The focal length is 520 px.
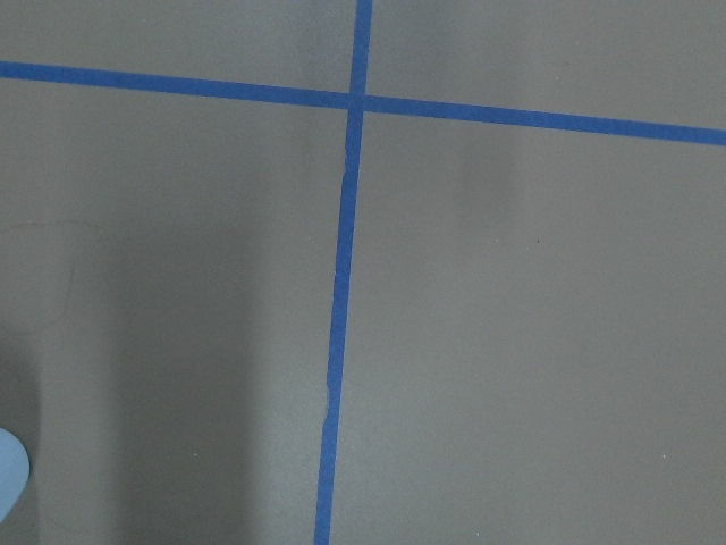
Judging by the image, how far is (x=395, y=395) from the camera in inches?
13.70

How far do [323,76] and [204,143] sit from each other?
87 millimetres

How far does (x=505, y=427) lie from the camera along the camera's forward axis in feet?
1.162

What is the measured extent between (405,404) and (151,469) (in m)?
0.171

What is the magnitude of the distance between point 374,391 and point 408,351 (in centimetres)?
3.5

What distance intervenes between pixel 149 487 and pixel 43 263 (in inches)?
6.25

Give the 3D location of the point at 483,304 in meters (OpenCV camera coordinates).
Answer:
(0.080, 0.023, 0.348)

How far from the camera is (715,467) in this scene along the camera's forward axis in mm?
366

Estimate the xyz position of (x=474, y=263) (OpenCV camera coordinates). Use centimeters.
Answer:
(7.4, -0.4, 34.6)

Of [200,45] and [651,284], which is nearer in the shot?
[200,45]

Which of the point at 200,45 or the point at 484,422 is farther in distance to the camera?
the point at 484,422

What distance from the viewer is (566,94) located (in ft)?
1.128

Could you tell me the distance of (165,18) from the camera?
326 mm

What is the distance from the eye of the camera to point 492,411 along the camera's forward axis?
13.90 inches

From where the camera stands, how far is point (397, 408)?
34.9cm

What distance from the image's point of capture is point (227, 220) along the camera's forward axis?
0.335 m

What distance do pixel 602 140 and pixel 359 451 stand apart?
0.263 meters

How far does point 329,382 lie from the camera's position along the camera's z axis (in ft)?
1.131

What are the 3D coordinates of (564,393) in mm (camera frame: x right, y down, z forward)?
(137, 84, 356)

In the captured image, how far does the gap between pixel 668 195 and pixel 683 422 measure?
15.7 cm
